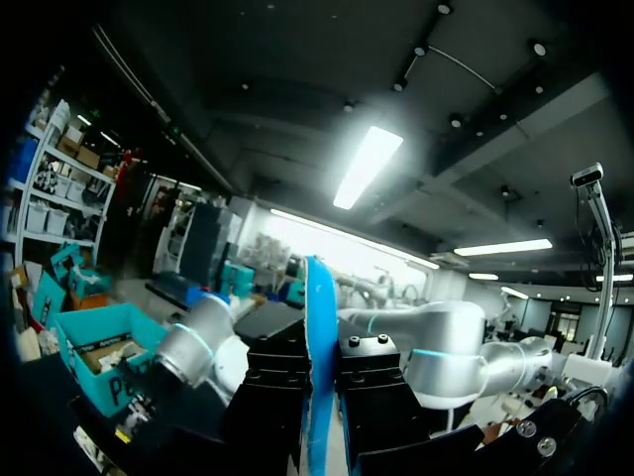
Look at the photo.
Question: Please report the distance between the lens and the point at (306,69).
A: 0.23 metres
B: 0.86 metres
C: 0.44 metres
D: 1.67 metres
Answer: D

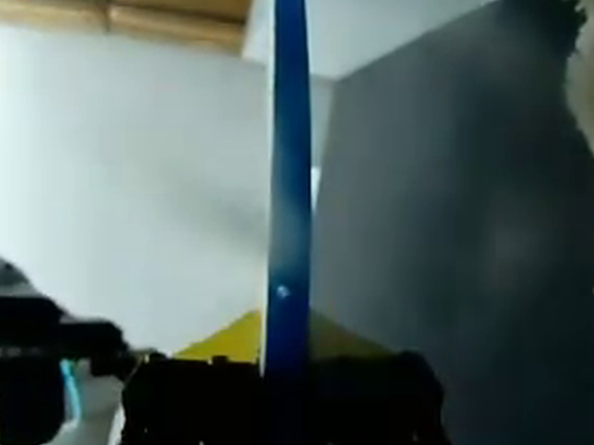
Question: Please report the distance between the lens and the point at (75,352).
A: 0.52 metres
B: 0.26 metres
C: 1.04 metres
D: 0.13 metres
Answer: B

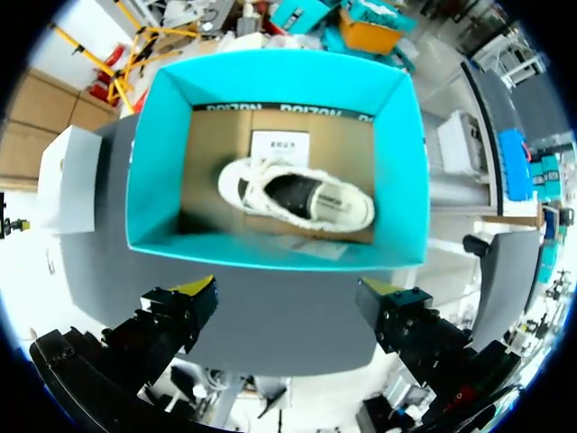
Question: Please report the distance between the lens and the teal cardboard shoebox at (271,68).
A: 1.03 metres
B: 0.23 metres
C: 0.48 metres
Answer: B

